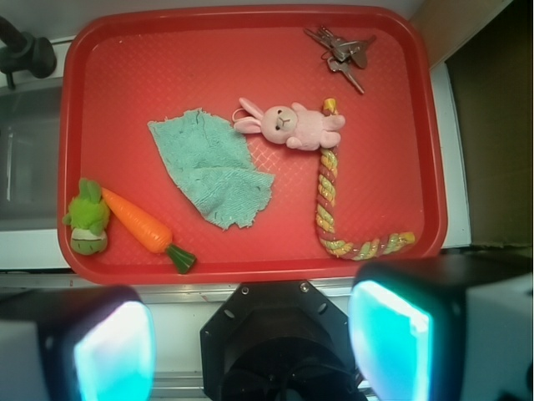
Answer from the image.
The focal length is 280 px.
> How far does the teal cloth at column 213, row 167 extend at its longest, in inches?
5.6 inches
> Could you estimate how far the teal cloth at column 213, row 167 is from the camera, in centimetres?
29.0 centimetres
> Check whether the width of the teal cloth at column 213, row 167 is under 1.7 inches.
no
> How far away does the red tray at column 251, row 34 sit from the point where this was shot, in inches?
12.4 inches
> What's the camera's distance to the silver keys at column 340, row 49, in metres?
0.305 metres
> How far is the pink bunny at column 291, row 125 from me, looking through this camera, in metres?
0.267 metres
